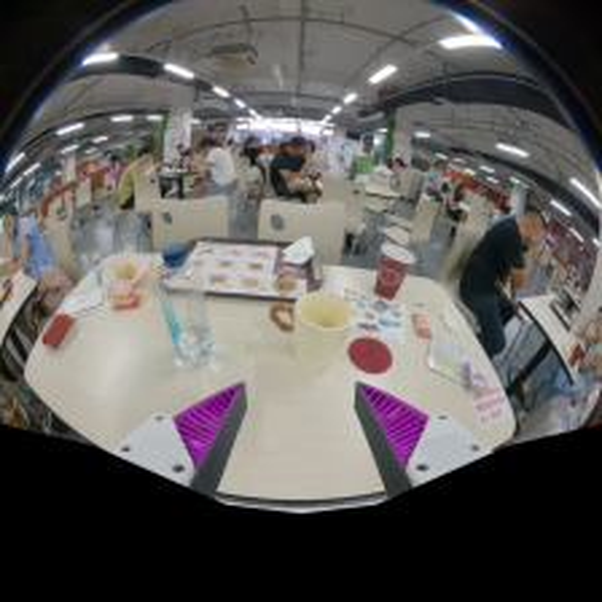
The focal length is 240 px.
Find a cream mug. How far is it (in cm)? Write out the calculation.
Location: (331, 318)
Opposite edges: (293, 340), (347, 305)
Size in the image = √((347 − 293)² + (340 − 305)²) = 64 px
True size ≈ 10.7 cm
Depth = focal length × true size / size in the image = 240 × 10.7 / 64 = 40.1 cm
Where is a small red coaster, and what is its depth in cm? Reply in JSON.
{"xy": [372, 356], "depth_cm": 42.8}
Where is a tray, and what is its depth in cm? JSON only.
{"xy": [313, 272], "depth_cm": 59.7}
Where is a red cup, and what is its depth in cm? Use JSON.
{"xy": [396, 262], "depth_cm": 51.7}
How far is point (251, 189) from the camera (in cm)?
366.8
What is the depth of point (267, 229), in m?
0.825
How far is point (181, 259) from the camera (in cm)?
23.6
